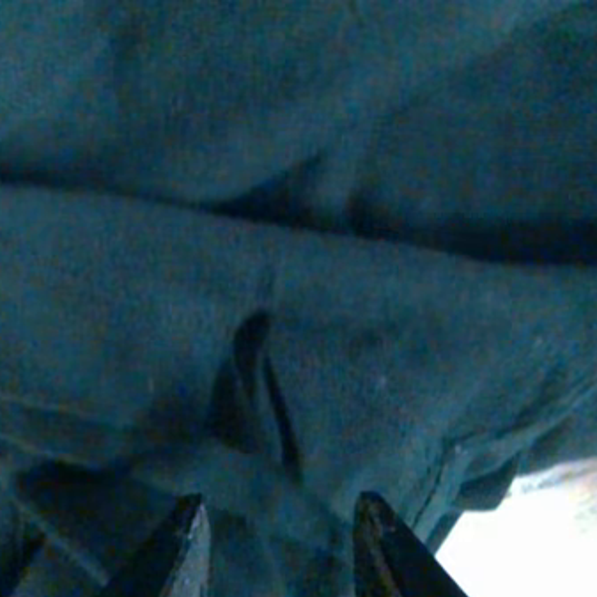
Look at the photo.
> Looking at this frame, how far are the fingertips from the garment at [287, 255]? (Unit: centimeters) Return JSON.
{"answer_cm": 5.5}
